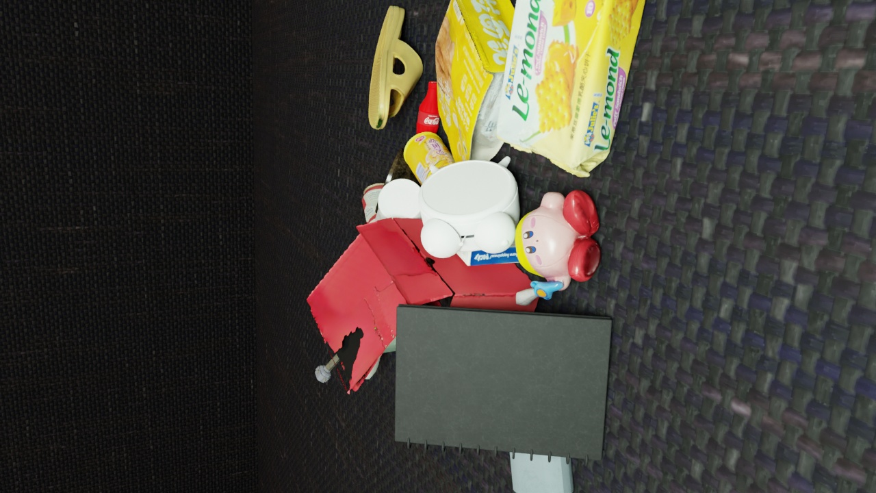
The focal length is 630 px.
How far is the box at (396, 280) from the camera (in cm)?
81.7
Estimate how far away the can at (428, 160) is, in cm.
97.8
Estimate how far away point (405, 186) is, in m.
1.07
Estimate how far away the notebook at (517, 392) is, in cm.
69.5
